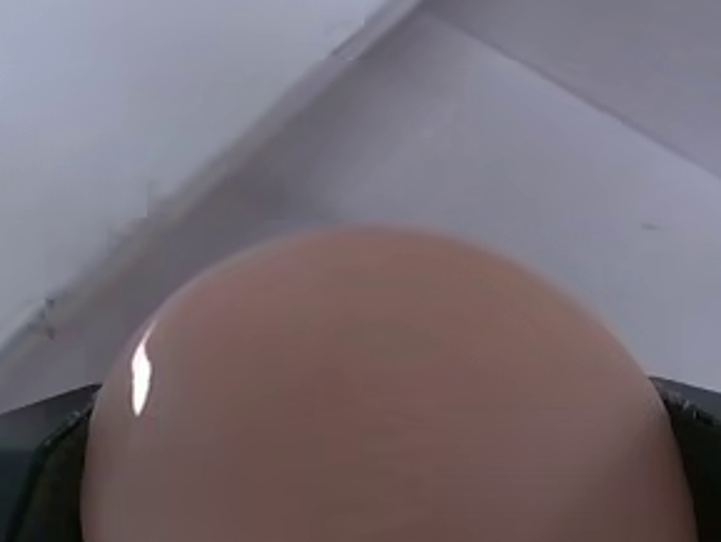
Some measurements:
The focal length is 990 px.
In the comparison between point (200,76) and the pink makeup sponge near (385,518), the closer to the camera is the pink makeup sponge near (385,518).
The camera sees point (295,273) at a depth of 86 mm.
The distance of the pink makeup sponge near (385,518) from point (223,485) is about 13 mm.
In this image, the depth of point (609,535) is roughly 79 mm.
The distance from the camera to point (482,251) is 91 mm.
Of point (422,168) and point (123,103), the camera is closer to point (123,103).
